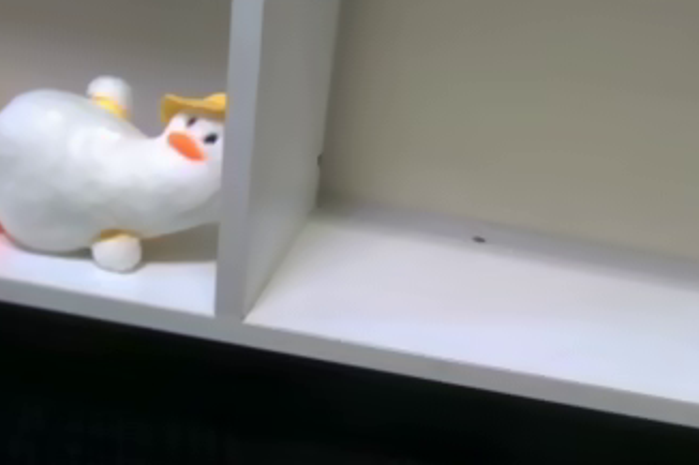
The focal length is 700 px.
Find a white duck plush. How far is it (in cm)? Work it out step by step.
Pixel: (93, 187)
Edge pixels: (35, 249), (59, 93)
Apparent size = √((59 - 35)² + (249 - 93)²) = 158 px
Real size ≈ 7.4 cm
Distance from the camera = focal length · real size / apparent size = 700 · 7.4 / 158 = 32.8 cm
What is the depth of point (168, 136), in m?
0.322
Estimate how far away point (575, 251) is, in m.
0.474
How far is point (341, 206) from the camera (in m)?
0.476
